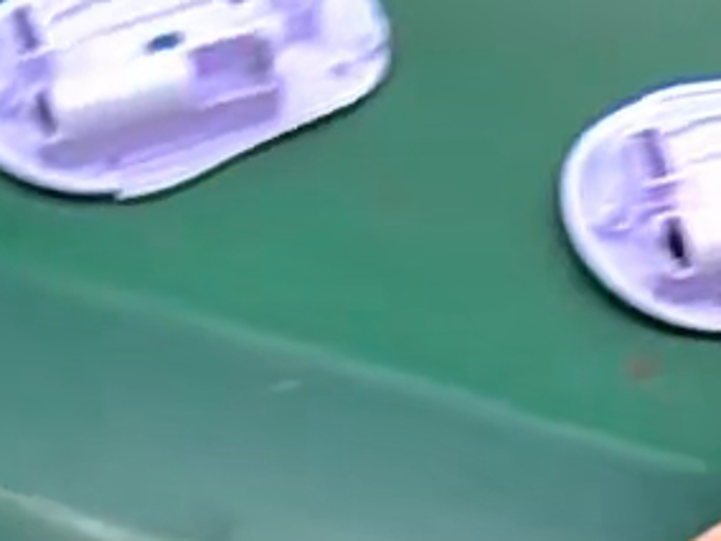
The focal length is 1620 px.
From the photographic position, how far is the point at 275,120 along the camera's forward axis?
372 mm

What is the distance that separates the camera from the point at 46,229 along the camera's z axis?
36.4 cm

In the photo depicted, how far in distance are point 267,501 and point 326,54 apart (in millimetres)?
108

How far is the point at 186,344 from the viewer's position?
0.35 meters

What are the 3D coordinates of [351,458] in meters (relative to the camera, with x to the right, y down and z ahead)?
(-0.002, 0.039, 0.336)

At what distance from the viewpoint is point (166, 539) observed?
1.058 ft

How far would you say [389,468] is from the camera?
13.16 inches

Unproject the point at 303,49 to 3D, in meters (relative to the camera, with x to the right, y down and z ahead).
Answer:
(-0.013, -0.050, 0.375)

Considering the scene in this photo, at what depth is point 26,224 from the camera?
14.35 inches

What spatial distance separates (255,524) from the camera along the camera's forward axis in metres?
0.33

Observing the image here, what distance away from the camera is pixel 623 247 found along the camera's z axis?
1.153 feet

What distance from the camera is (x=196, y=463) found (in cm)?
33.5

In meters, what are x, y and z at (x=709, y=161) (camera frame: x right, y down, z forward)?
(0.077, -0.024, 0.368)
